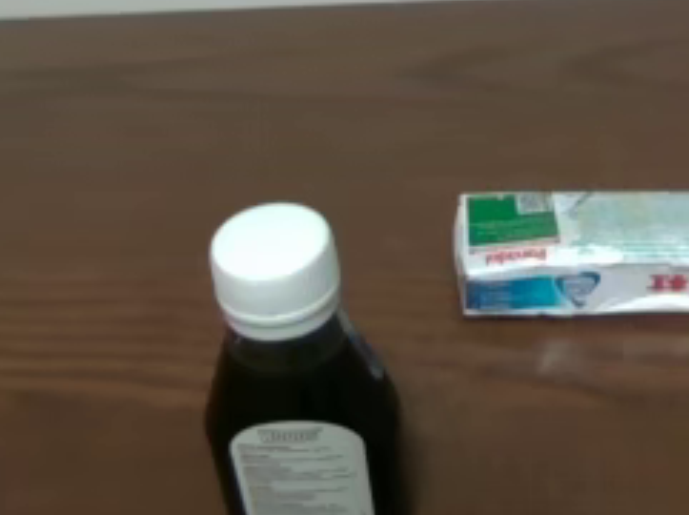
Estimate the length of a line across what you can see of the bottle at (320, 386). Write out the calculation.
Physical size ≈ 4.7 cm
Endpoints: (209, 396), (389, 380)
Size in pixels = sqrt((389 - 209)^2 + (396 - 380)^2) = 181 px
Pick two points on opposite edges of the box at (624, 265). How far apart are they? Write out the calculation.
Physical size ≈ 4.6 cm
Endpoints: (624, 193), (624, 310)
Size in pixels = 310 - 193 = 117 px
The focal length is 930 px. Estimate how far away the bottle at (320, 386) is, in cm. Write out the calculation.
Depth = focal length * physical size / size in pixels = 930 * 4.7 / 181 = 24.1 cm
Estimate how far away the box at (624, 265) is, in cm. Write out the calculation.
Depth = focal length * physical size / size in pixels = 930 * 4.6 / 117 = 36.6 cm
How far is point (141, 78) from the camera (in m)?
0.547
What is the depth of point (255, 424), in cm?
23.5
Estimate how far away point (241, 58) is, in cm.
55.9
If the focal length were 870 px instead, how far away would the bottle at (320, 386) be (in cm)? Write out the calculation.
Depth = focal length * physical size / size in pixels = 870 * 4.7 / 181 = 22.6 cm
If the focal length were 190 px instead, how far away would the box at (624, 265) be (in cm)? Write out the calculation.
Depth = focal length * physical size / size in pixels = 190 * 4.6 / 117 = 7.5 cm
